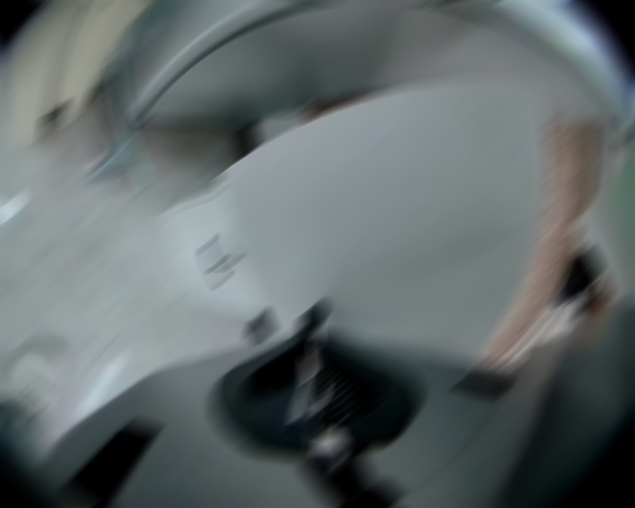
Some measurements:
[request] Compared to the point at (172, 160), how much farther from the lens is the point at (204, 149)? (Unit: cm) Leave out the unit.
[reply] 11.6
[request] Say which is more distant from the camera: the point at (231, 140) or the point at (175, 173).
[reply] point at (231, 140)
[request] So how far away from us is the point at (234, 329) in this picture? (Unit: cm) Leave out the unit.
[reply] 62.3
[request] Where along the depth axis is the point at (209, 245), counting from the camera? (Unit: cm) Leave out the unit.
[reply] 33.7
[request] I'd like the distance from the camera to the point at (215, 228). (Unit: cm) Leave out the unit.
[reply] 31.9
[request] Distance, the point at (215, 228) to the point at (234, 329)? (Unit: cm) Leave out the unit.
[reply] 51.6
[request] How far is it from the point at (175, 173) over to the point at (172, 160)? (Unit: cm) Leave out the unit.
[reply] 4.3
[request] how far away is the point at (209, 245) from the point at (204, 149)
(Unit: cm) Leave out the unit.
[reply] 43.3
